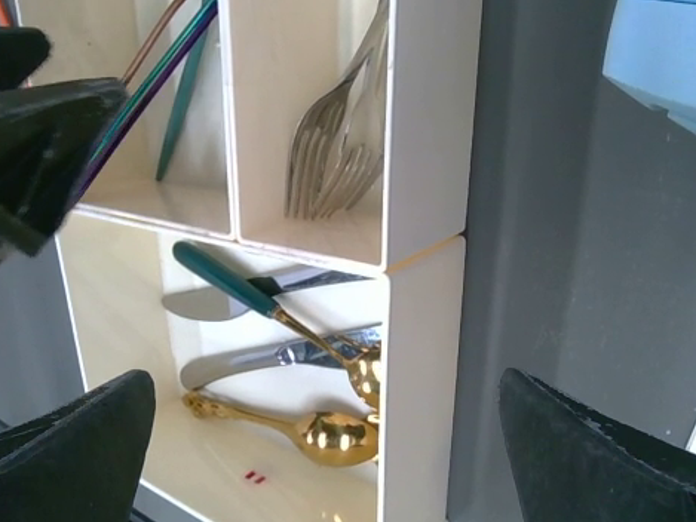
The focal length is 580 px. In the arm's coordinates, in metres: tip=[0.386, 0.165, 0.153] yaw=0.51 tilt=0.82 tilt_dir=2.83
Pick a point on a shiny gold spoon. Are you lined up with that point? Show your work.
Shiny gold spoon: at (331, 438)
Spot straight below the gripper: (511, 272)
Error right in the picture ≈ -0.089 m
Error up in the picture ≈ -0.110 m
Picture right, in the arm's axes = (cos(yaw), sin(yaw)) = (cos(0.51), sin(0.51)) = (0.873, 0.488)
Picture up, in the arm's axes = (-sin(yaw), cos(yaw)) = (-0.488, 0.873)
Move = error right × picture right + error up × picture up = -0.089 × (0.873, 0.488) + (-0.110) × (-0.488, 0.873) = (-0.024, -0.139) m
New position = tip + move = (0.386, 0.165) + (-0.024, -0.139) = (0.362, 0.026) m
Distance to move = √((-0.024)² + (-0.139)²) = 0.141 m
Lined up (within 0.02 m)? 0.141 ≥ 0.02, so no
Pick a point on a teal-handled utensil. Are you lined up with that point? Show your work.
Teal-handled utensil: at (364, 369)
Spot straight below the gripper: (511, 272)
Error right in the picture ≈ -0.067 m
Error up in the picture ≈ -0.061 m
Picture right, in the arm's axes = (cos(yaw), sin(yaw)) = (cos(0.51), sin(0.51)) = (0.873, 0.488)
Picture up, in the arm's axes = (-sin(yaw), cos(yaw)) = (-0.488, 0.873)
Move = error right × picture right + error up × picture up = -0.067 × (0.873, 0.488) + (-0.061) × (-0.488, 0.873) = (-0.029, -0.086) m
New position = tip + move = (0.386, 0.165) + (-0.029, -0.086) = (0.357, 0.079) m
Distance to move = √((-0.029)² + (-0.086)²) = 0.091 m
Lined up (within 0.02 m)? 0.091 ≥ 0.02, so no
